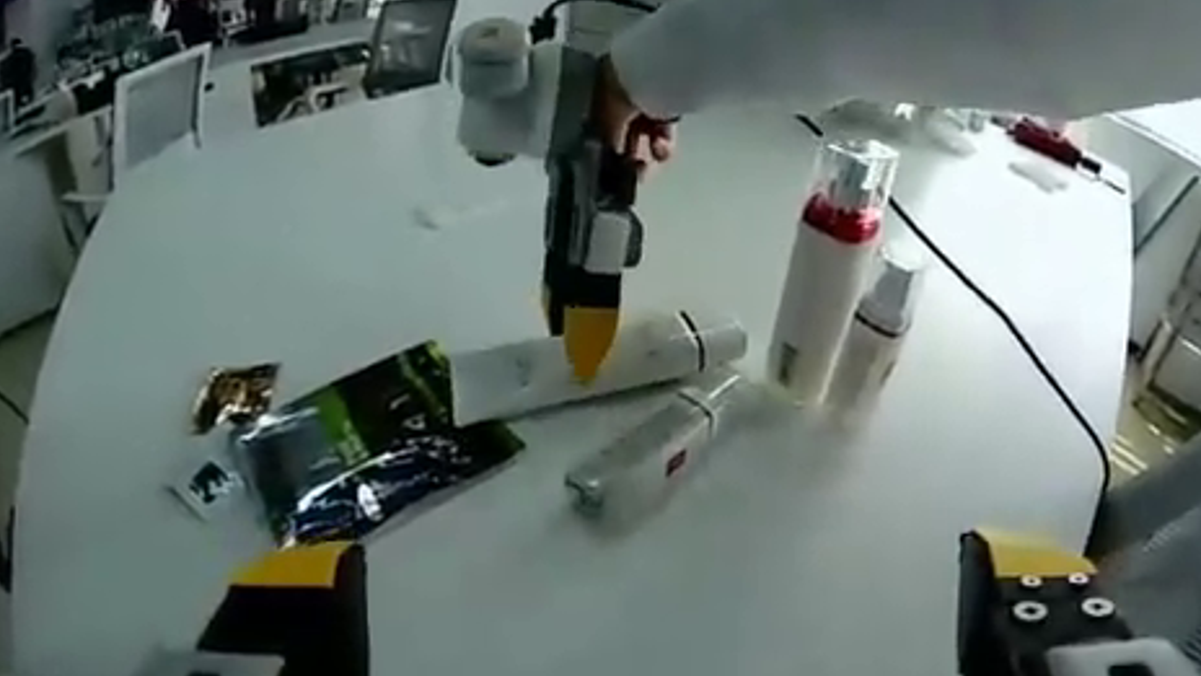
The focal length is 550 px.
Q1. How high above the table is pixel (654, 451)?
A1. Approx. 23 millimetres

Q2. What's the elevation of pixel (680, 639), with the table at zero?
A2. Approx. 0 millimetres

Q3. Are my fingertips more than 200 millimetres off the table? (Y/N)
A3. N

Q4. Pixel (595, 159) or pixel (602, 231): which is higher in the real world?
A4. Pixel (595, 159)

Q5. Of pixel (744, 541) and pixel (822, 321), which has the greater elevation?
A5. Pixel (822, 321)

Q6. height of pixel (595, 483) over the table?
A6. Approx. 21 millimetres

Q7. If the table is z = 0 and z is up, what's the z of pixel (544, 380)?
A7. Approx. 15 millimetres

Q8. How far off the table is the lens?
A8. Approx. 238 millimetres

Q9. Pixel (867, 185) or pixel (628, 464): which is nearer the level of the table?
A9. Pixel (628, 464)

